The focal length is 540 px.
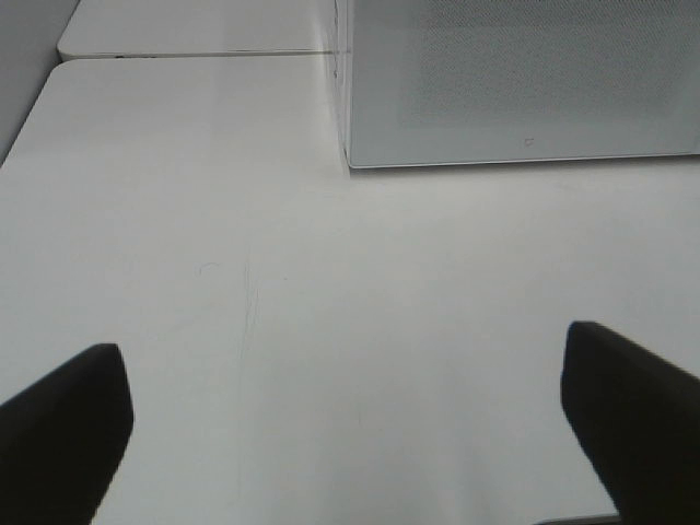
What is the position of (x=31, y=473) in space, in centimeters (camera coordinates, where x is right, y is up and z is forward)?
(-5.0, -3.7, 8.6)

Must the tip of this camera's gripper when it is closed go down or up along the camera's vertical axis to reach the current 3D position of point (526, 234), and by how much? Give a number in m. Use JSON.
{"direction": "up", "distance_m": 0.036}

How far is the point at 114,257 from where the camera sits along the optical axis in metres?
0.478

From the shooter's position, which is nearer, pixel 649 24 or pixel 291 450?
pixel 291 450

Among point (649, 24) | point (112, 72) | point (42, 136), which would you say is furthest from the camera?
point (112, 72)

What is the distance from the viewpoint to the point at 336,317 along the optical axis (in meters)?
0.441

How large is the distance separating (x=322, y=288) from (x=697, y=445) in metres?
0.387

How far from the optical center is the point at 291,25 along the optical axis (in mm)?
765

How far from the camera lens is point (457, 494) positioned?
13.85 inches

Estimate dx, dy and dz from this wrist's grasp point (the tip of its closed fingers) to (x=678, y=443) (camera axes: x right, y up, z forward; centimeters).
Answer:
(5.2, 0.0, -3.6)

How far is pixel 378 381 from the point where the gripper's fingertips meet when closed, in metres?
0.294

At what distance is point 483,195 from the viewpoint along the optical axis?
0.541 metres

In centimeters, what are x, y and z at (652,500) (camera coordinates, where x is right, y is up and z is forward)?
(5.2, -4.4, 9.2)

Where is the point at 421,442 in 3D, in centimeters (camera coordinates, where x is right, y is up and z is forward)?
(5.1, -14.0, 37.4)

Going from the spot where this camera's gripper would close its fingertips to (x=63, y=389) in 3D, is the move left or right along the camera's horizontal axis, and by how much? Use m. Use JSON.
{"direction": "left", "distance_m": 0.050}

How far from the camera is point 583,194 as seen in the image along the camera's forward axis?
0.545 m

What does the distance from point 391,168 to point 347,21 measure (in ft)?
0.554

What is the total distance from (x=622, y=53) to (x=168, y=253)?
0.436 m

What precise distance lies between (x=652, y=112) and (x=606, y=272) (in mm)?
175

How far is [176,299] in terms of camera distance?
45.0 centimetres

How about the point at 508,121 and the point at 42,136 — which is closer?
the point at 508,121

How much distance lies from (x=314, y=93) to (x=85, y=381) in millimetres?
589

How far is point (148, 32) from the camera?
0.742 meters

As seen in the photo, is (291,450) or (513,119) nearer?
(291,450)

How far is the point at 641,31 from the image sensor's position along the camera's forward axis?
18.10 inches

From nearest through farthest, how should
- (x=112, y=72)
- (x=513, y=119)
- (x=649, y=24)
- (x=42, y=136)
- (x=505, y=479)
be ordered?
(x=505, y=479), (x=649, y=24), (x=513, y=119), (x=42, y=136), (x=112, y=72)

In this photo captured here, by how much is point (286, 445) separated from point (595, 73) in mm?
409
